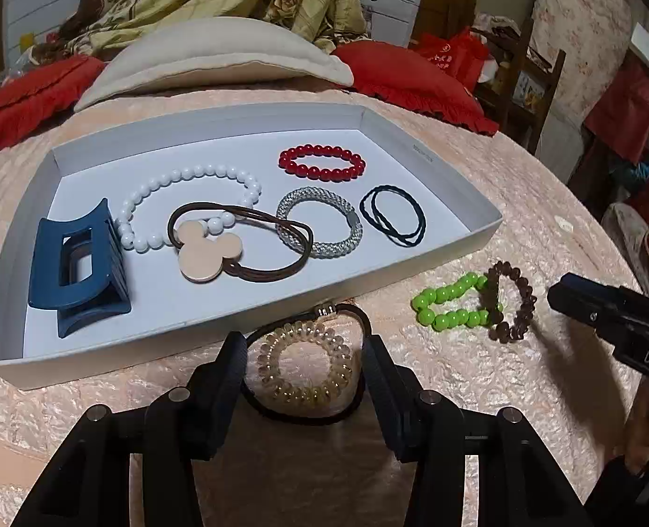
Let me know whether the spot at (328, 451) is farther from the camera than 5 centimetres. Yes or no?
Yes.
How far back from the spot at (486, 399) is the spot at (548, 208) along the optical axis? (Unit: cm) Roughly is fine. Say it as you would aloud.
Twenty-one centimetres.
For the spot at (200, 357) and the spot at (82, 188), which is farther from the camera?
The spot at (82, 188).
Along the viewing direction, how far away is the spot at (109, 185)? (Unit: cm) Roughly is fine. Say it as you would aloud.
Eighteen centimetres.
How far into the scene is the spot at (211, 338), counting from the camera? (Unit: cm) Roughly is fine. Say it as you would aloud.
Eleven centimetres.
